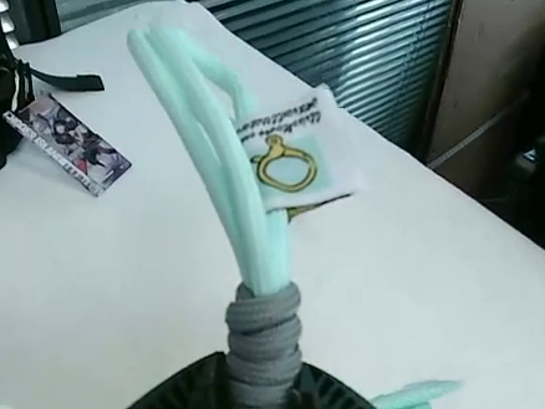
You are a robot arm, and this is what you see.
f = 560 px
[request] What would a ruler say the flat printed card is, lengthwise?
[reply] 91 millimetres
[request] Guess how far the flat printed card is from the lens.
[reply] 466 millimetres
